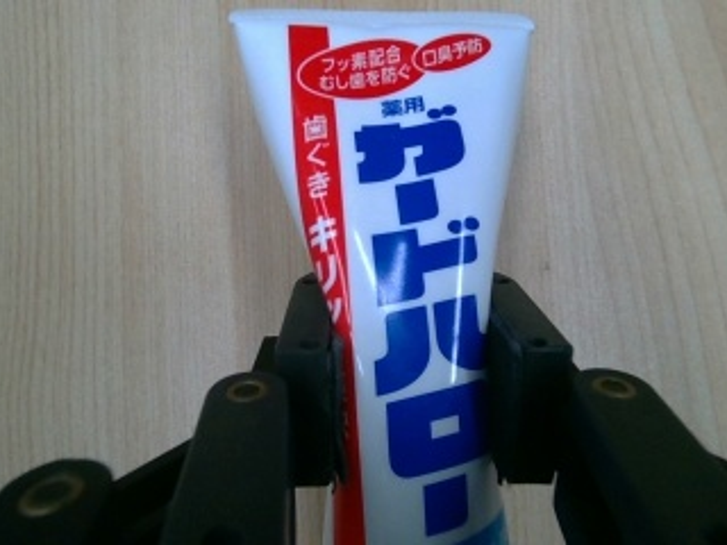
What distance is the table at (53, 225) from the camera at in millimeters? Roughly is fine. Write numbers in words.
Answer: One hundred twenty-three millimetres
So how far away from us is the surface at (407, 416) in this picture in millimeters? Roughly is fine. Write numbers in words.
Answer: Seventy-seven millimetres
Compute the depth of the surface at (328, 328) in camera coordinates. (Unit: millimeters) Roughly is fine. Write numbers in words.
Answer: Seventy-eight millimetres
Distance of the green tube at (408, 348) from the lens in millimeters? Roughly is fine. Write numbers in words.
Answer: Not in this picture
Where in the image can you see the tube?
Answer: (412, 262)
